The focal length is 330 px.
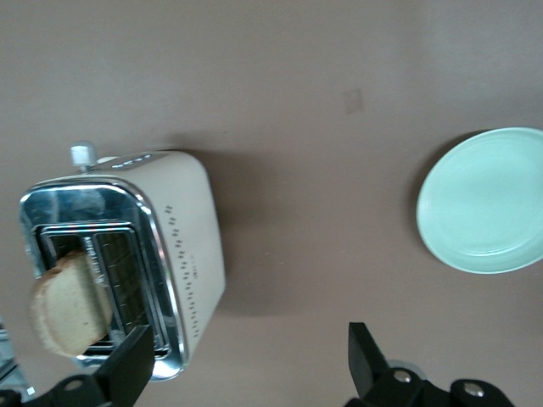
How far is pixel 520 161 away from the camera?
0.415m

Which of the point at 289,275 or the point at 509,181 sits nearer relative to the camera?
the point at 509,181

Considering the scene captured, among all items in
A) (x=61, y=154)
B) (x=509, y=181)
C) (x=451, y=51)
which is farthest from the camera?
(x=61, y=154)

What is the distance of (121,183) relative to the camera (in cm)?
30.7

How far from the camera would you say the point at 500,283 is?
47.9cm

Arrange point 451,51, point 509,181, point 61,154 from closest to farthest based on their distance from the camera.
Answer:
1. point 451,51
2. point 509,181
3. point 61,154

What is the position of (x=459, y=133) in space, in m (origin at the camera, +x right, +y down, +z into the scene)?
(0.238, -0.095, 0.420)

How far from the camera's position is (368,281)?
0.505 meters

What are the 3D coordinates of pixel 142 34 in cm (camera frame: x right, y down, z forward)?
(-17.4, -22.8, 43.0)

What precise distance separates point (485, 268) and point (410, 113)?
0.787ft

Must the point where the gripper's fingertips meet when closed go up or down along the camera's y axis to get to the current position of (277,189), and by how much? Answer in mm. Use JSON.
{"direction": "up", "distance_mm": 88}

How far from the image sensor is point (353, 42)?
1.320 ft

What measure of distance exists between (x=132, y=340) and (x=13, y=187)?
549mm

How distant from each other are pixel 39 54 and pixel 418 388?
580 millimetres

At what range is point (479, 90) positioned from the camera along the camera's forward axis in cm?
40.1

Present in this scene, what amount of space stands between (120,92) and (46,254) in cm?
24.3

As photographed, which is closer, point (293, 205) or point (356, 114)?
point (356, 114)

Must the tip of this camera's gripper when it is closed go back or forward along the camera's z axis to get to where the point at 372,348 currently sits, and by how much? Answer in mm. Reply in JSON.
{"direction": "back", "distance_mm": 40}

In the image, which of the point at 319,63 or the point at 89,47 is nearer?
the point at 319,63

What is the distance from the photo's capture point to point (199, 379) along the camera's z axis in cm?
61.7

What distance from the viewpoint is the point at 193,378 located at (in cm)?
61.8

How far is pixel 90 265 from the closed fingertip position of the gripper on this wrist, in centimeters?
24.8

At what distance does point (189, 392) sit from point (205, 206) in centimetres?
41.3

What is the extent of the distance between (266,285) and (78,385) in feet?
1.432

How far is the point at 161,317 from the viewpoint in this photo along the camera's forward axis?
350 mm

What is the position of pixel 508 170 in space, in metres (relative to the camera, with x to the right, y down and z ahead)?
(0.303, -0.048, 0.421)

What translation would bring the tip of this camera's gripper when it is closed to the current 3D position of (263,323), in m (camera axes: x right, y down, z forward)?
(-0.008, 0.135, 0.392)
